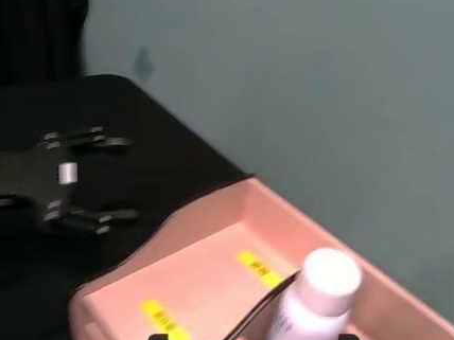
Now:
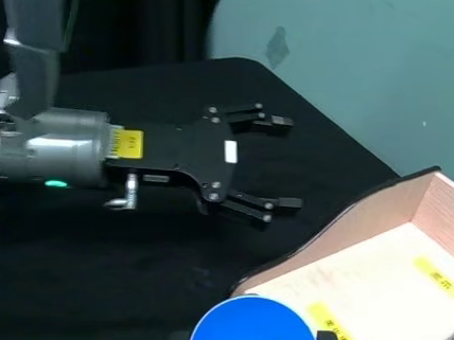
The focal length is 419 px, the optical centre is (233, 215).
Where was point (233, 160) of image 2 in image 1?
[74, 180]
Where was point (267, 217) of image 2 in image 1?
[103, 229]
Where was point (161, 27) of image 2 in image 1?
[28, 44]
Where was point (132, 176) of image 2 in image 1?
out of view
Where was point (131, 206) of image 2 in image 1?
out of view
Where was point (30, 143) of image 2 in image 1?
out of view
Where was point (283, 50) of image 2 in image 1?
[149, 67]
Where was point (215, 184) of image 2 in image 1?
[55, 203]
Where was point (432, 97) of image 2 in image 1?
[268, 112]
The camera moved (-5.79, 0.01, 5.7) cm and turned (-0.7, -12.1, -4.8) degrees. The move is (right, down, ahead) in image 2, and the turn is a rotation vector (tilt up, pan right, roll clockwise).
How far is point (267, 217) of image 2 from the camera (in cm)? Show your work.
Same point in image 1: (103, 229)
Lens distortion: small
Without the rotation = (103, 229) rotated by (0.7, 12.1, 4.8) degrees = (195, 217)
Disparity in x = 195 - 267 = -72 px
Pixels from centre = 195 - 233 = -38 px
Depth = (focal length × move right - pixels from centre × move ahead) / disparity = (419 × (-5.79) - (-38) × 5.7) / (-72) = (-2426.01 - (-216.6)) / (-72) = -2209.41 / (-72) = 30.7 cm
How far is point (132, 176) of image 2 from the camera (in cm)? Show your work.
Same point in image 1: out of view, so can't triangulate
Depth by eye ≈ 30.8 cm
